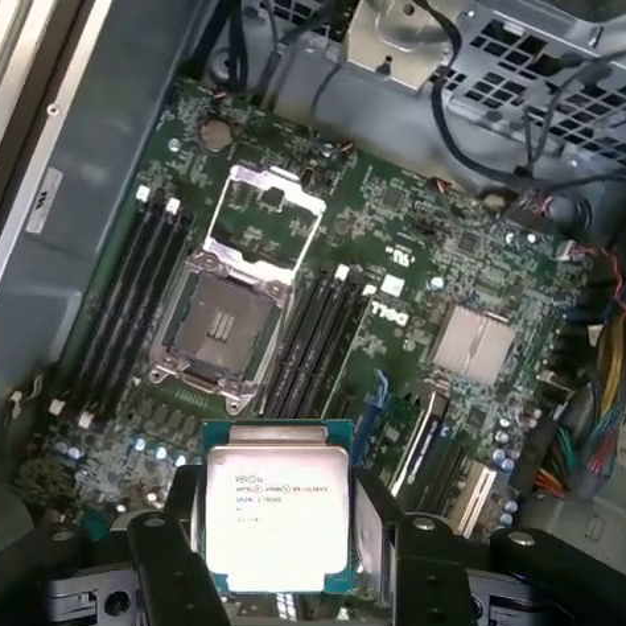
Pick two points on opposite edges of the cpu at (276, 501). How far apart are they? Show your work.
Real size ≈ 4.9 cm
Endpoints: (276, 421), (276, 592)
Apparent size = 592 - 421 = 171 px
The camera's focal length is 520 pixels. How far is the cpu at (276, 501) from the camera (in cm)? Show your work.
Depth = focal length * real size / apparent size = 520 * 4.9 / 171 = 14.9 cm
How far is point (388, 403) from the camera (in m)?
0.325
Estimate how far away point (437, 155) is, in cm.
35.8
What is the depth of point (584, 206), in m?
0.342
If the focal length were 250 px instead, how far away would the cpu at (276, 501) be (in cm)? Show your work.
Depth = focal length * real size / apparent size = 250 * 4.9 / 171 = 7.2 cm
